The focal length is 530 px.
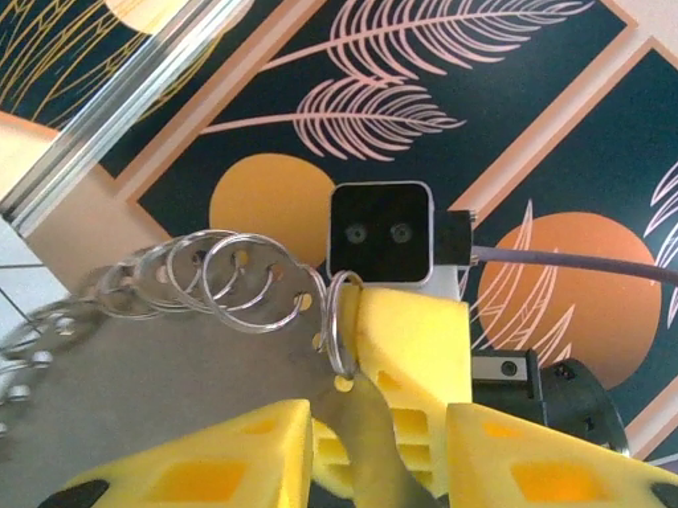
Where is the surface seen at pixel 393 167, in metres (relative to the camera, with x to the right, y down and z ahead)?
(0.072, -0.113, 0.674)

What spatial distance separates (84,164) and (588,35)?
684 mm

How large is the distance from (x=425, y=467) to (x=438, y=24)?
0.649m

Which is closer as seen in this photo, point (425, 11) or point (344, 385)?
point (344, 385)

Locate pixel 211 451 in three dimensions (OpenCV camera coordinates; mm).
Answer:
(-18, 27, 74)

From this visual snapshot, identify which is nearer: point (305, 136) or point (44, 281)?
point (44, 281)

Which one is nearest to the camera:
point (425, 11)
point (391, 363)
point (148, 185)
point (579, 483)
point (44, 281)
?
point (579, 483)

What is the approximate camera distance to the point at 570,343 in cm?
64.7

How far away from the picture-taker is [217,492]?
0.072 meters

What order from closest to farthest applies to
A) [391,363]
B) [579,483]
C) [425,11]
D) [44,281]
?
[579,483], [391,363], [44,281], [425,11]

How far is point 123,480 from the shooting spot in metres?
0.067

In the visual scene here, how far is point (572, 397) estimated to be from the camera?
0.239 m

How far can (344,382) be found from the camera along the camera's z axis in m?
0.120

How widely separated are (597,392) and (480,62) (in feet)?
1.723

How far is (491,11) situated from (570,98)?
0.151m

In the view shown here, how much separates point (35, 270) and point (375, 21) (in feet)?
1.691

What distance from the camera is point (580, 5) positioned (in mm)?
637

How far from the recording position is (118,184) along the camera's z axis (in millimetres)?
725

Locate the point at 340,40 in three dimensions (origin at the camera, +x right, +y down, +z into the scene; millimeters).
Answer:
(3, -282, 681)

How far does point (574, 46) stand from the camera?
2.097 ft

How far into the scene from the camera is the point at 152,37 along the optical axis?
0.678 m

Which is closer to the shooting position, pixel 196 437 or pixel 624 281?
pixel 196 437

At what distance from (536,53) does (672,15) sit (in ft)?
0.573
